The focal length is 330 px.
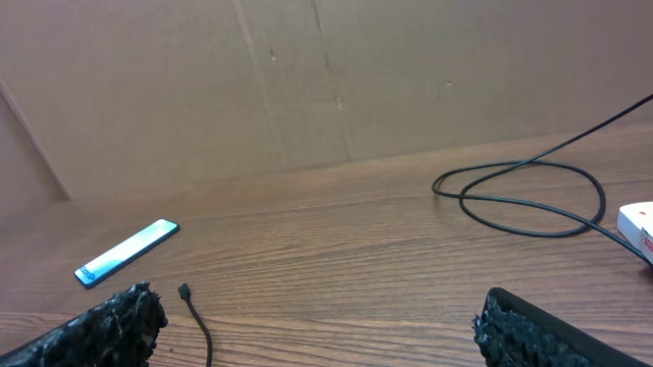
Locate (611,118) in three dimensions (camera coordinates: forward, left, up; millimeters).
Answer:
(508, -447, 98)

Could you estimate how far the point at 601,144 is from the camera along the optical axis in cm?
47.3

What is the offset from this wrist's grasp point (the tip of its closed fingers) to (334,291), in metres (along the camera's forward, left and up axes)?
(0.260, -0.012, -0.082)

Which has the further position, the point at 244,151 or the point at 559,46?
the point at 244,151

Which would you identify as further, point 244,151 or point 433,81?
point 244,151

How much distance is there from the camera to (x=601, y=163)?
1.415ft

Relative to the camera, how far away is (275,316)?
345 millimetres

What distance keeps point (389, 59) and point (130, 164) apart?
2.188 feet

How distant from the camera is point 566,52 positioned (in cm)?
48.6

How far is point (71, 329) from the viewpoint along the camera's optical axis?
0.219ft

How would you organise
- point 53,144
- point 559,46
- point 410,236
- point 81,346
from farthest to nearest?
point 53,144 → point 559,46 → point 410,236 → point 81,346

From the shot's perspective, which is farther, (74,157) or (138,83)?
(74,157)

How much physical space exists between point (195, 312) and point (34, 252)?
0.518 meters

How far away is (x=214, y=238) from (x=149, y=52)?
0.418 m

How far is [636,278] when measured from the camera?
0.277 meters

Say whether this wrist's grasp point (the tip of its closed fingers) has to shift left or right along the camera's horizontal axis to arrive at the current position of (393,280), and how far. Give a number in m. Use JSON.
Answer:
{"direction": "right", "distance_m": 0.073}

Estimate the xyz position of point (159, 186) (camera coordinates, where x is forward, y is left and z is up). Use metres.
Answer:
(0.823, 0.408, -0.010)

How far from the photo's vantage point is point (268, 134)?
2.224 feet

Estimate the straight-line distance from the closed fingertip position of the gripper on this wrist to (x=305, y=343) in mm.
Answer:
241

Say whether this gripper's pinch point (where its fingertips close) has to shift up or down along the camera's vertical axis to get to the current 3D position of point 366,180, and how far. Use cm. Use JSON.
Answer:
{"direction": "up", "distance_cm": 3.7}

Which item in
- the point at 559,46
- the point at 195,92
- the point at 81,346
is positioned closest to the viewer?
the point at 81,346

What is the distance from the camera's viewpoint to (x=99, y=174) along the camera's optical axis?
0.862 meters

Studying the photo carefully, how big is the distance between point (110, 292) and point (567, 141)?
2.313 feet

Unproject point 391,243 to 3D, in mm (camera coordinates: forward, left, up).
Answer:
(401, -82, -74)

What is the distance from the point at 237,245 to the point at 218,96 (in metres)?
0.334

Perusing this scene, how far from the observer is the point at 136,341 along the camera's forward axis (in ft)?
0.270

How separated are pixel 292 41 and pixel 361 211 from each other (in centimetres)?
32.7
